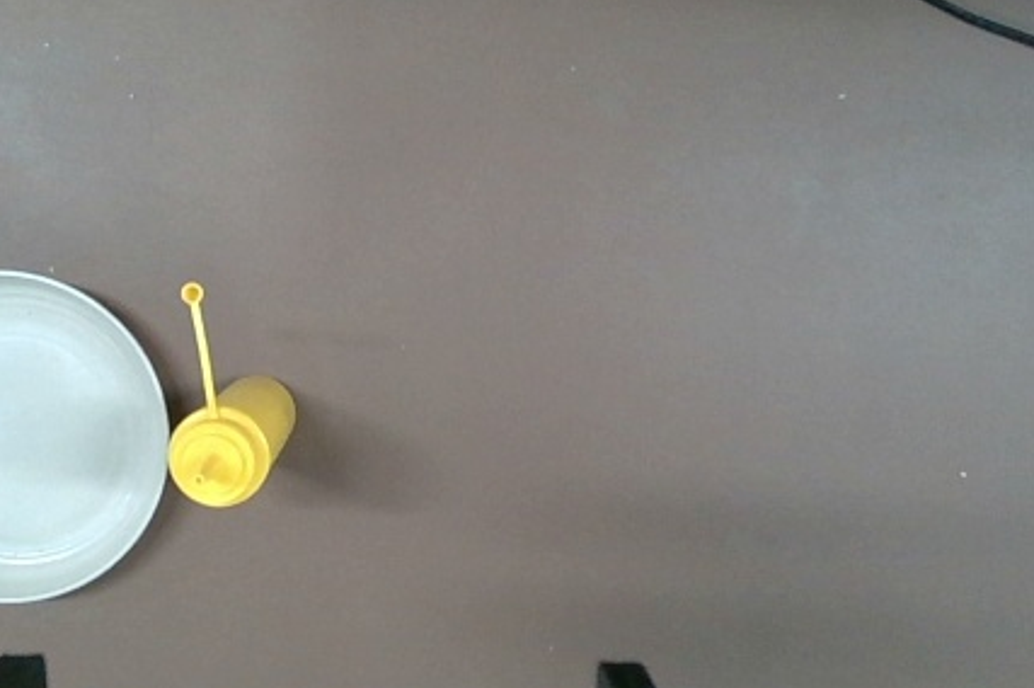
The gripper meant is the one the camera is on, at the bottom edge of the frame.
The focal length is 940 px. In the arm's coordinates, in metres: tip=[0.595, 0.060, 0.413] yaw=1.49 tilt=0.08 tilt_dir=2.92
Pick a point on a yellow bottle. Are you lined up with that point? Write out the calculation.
Yellow bottle: pixel (226, 446)
Going straight down, the gripper lands at: (361, 410)
Gap right in the picture: about -0.059 m
Gap up in the picture: about 0.001 m
Picture right, in the arm's axes = (cos(yaw), sin(yaw)) = (cos(1.49), sin(1.49)) = (0.081, 0.997)
Picture up, in the arm's axes = (-sin(yaw), cos(yaw)) = (-0.997, 0.081)
Move = gap right * picture right + gap up * picture up = -0.059 * (0.081, 0.997) + 0.001 * (-0.997, 0.081) = (-0.006, -0.059) m
Goal = tip + move = (0.595, 0.060) + (-0.006, -0.059) = (0.589, 0.001) m
Length of the move = sqrt((-0.006)^2 + (-0.059)^2) = 0.059 m
Lined up (within 0.02 m)? 0.059 >= 0.02, so no
